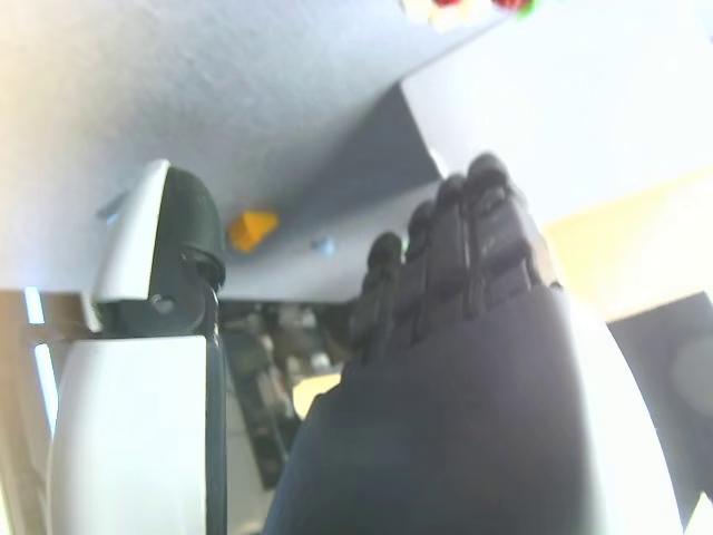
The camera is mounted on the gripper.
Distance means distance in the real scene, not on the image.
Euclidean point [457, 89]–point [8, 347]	23.4 inches
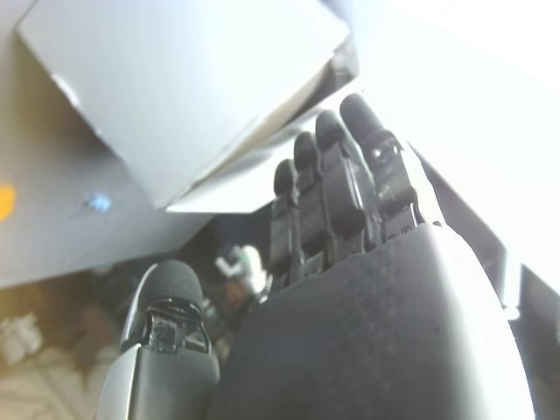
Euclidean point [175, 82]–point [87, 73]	2.4 inches
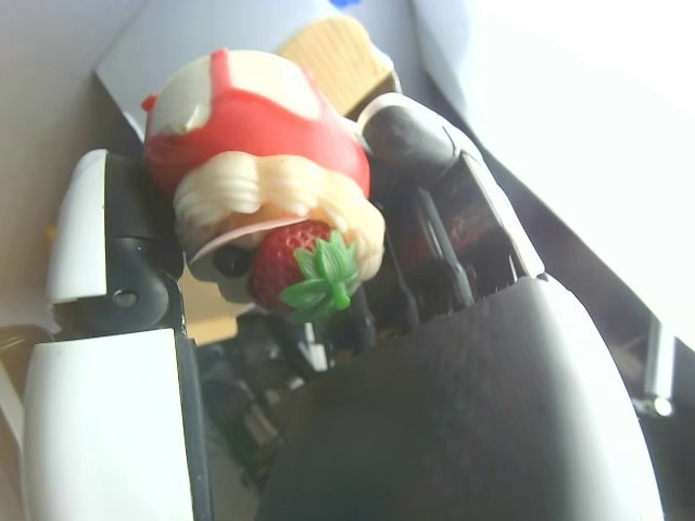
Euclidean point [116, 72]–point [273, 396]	92.1 inches
